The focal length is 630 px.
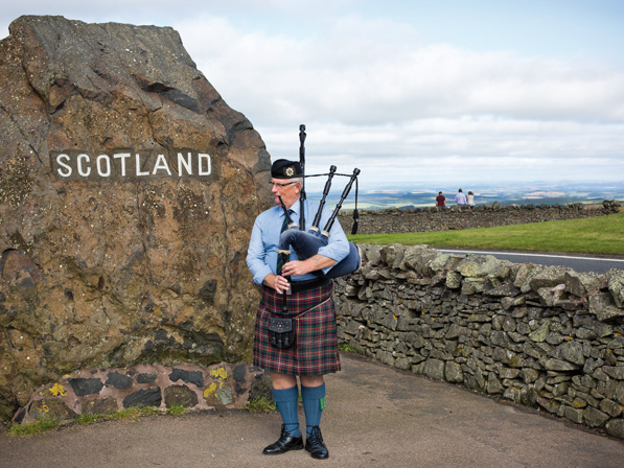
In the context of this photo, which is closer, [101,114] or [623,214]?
[101,114]

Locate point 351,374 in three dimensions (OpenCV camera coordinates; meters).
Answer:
(0.56, 1.97, 8.83)

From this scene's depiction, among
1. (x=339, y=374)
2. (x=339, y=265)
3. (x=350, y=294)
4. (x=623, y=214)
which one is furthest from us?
(x=623, y=214)

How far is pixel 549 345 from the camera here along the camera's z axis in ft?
22.9

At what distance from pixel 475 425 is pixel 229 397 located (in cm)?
255

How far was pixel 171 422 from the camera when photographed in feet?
19.7

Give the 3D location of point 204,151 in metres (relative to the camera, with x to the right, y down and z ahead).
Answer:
(-1.09, -0.83, 6.37)

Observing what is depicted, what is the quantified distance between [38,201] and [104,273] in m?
0.89

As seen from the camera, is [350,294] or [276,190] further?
[350,294]

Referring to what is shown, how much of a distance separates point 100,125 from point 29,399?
267cm

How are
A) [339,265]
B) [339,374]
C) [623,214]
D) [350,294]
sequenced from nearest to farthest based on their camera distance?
[339,265], [339,374], [350,294], [623,214]

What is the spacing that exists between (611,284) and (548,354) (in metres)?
1.13

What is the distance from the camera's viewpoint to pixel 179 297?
6263mm

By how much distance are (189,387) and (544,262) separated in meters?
11.1

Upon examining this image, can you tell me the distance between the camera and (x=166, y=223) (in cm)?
622

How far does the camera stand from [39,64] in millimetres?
5948

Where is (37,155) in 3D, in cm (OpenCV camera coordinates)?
(-255, -73, 586)

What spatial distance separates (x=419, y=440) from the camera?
19.3 feet

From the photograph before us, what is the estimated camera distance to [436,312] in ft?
28.4

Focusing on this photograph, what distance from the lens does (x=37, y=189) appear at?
19.1 feet

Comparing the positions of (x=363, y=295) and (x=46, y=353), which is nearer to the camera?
(x=46, y=353)

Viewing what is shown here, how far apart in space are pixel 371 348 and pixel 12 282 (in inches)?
228

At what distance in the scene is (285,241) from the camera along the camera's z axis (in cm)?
493
